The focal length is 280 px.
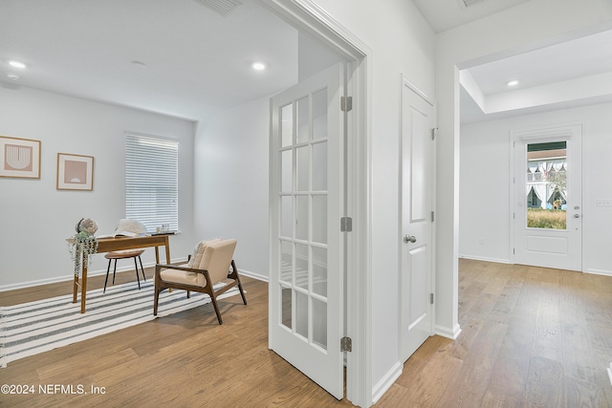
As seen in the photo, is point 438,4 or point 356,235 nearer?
point 356,235

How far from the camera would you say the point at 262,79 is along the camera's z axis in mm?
3740

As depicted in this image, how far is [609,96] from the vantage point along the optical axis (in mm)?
4141

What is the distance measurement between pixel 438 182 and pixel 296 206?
1.38 meters

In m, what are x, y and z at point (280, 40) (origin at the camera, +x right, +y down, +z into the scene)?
(-0.25, -1.61, 2.80)

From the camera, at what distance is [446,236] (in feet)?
8.28

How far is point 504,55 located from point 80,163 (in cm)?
559

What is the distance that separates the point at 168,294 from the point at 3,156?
293 centimetres

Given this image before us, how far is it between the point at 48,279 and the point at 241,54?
4218mm

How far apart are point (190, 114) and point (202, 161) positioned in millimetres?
875

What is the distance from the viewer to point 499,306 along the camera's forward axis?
3.23m

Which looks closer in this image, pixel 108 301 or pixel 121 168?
pixel 108 301

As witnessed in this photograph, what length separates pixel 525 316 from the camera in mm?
2943

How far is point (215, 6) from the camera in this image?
225 centimetres

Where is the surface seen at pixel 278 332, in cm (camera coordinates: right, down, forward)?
(-21, 101, 222)

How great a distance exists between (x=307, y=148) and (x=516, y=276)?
172 inches

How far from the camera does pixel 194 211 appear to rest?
572 cm

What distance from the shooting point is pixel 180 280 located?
2.91 metres

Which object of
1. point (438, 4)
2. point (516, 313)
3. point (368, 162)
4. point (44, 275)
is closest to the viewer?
point (368, 162)

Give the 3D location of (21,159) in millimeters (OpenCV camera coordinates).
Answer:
(-3939, -622, 3939)

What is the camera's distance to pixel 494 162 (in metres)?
5.39

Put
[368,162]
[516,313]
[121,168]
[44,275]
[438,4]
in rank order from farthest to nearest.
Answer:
[121,168], [44,275], [516,313], [438,4], [368,162]
